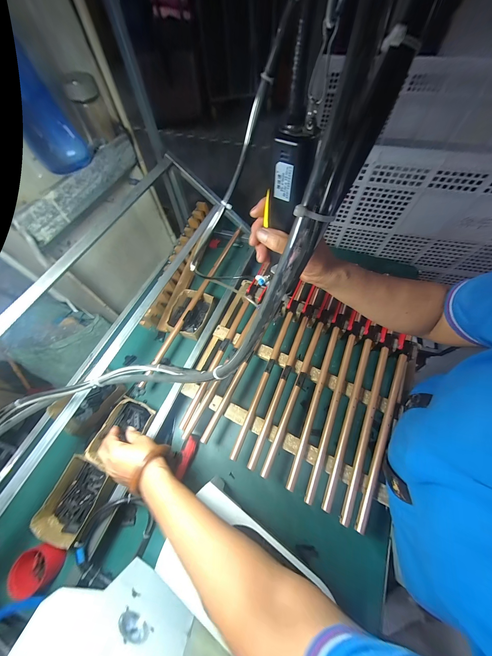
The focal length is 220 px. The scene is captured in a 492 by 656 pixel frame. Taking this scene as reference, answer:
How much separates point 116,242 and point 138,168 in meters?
0.254

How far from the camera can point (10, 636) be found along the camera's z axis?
37.4 centimetres

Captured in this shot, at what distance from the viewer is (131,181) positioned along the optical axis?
71.2 centimetres

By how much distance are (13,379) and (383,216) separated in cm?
220.2

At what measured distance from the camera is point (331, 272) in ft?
0.972

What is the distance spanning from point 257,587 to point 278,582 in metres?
0.023

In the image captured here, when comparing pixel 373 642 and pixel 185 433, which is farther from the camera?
pixel 185 433

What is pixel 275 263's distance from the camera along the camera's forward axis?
308 millimetres

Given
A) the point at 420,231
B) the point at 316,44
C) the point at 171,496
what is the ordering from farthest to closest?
the point at 420,231 > the point at 171,496 > the point at 316,44

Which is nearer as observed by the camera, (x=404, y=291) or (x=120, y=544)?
(x=404, y=291)

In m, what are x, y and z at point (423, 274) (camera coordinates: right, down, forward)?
(0.741, -0.223, 0.903)

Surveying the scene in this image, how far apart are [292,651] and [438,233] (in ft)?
3.297

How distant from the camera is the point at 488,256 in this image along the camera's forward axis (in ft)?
2.523

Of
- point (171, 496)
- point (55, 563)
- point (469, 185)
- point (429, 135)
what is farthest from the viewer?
point (429, 135)

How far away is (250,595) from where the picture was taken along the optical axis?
21.4cm

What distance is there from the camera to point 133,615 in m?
0.320

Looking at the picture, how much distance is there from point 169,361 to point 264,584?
1.574ft

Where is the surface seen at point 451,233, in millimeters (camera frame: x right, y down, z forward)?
(679, -312, 717)

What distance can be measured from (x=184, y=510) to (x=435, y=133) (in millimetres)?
1648

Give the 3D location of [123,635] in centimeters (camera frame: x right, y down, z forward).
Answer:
(-16.4, 41.1, 29.0)

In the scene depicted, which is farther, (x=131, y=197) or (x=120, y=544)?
(x=131, y=197)

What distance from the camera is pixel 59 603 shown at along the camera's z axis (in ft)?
0.960

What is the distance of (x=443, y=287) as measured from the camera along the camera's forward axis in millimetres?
327
